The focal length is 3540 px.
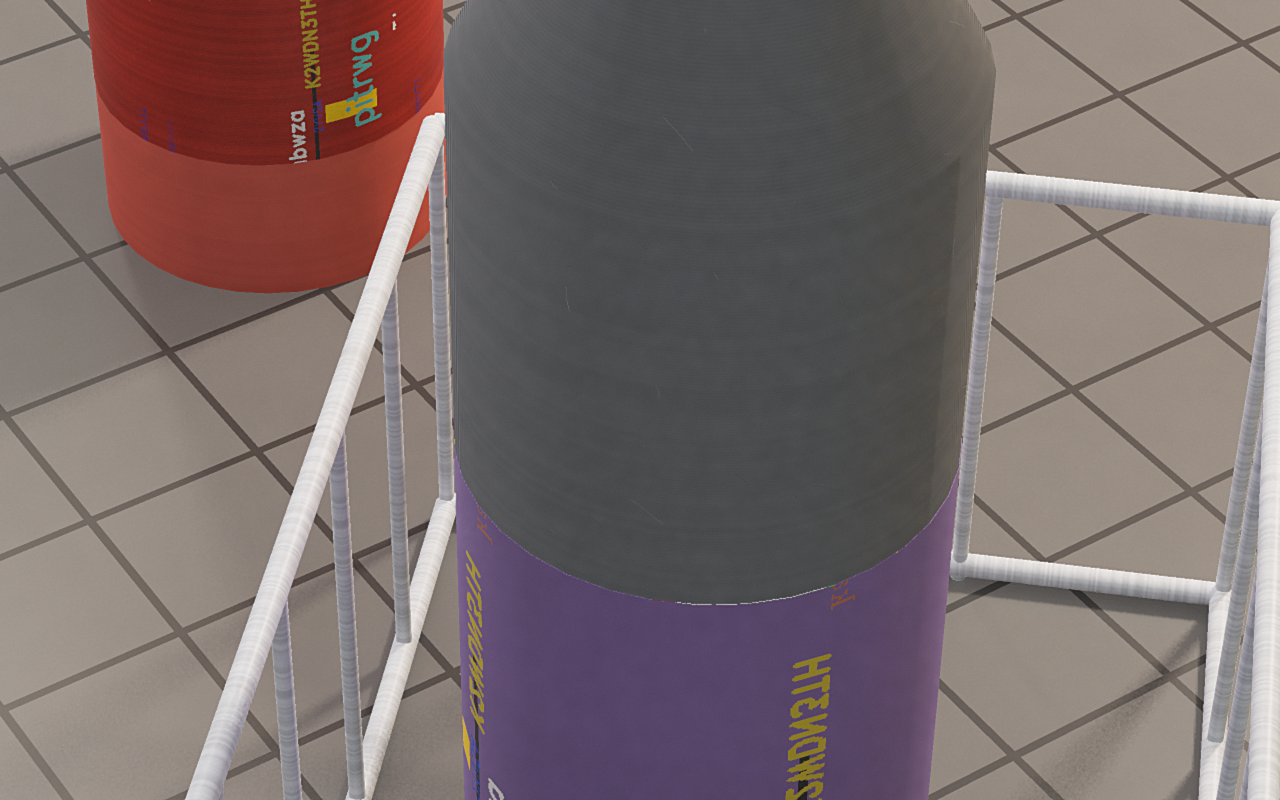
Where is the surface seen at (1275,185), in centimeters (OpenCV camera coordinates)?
(16.6, -5.6, 92.5)

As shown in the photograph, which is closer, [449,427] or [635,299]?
[635,299]

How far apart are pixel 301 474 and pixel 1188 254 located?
0.318 meters

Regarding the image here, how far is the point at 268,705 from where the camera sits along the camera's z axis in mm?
778

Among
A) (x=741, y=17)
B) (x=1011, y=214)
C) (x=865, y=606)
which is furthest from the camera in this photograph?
(x=1011, y=214)

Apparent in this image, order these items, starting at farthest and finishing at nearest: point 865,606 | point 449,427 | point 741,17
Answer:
point 449,427 > point 865,606 > point 741,17

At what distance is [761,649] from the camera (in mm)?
588

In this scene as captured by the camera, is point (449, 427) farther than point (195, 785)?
Yes

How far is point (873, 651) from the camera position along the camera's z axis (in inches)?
23.69

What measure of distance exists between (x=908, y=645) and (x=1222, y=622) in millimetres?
200

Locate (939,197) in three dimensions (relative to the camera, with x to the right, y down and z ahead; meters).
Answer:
(0.046, -0.031, 0.545)

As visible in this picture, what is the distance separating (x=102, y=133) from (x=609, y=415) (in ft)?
1.201

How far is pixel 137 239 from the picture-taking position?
0.894m

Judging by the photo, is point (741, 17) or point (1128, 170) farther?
point (1128, 170)

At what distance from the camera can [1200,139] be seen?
94.0cm

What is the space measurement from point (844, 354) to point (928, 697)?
0.102m

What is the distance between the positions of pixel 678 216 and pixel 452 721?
0.878 feet

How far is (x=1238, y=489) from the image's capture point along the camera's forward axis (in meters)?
0.779

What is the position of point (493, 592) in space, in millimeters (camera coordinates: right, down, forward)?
(-25, 33, 606)

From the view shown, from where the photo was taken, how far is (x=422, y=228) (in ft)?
2.959

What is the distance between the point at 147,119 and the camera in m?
0.862

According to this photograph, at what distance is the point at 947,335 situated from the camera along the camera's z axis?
0.570 m

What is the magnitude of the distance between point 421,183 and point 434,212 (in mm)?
32
